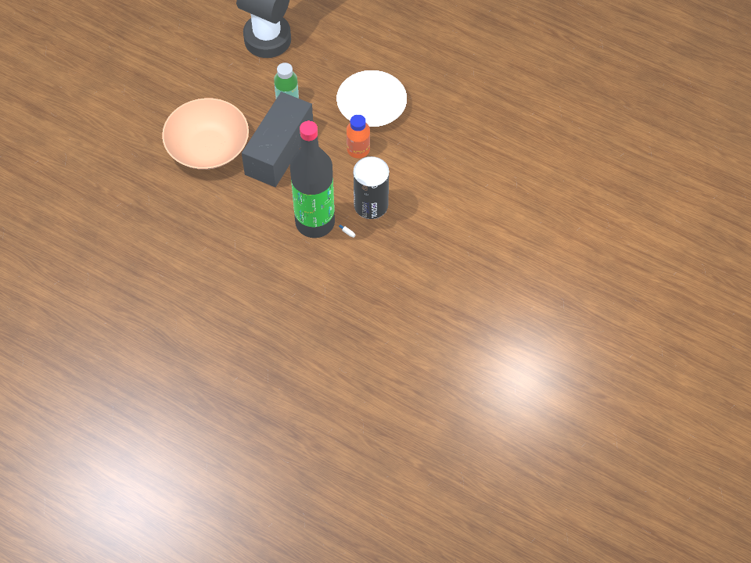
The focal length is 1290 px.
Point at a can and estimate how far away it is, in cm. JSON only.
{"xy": [371, 188], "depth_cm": 236.8}
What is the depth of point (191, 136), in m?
2.55
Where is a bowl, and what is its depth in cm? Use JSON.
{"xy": [205, 133], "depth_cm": 255.8}
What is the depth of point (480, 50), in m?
2.67
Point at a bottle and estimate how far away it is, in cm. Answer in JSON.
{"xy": [285, 80], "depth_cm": 251.9}
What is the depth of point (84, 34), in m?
2.69
